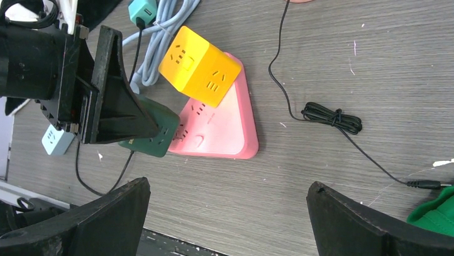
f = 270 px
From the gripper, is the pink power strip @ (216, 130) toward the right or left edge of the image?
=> left
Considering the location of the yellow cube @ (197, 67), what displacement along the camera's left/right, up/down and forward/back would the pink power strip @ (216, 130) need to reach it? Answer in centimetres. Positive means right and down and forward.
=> [-1.7, -6.0, -4.8]
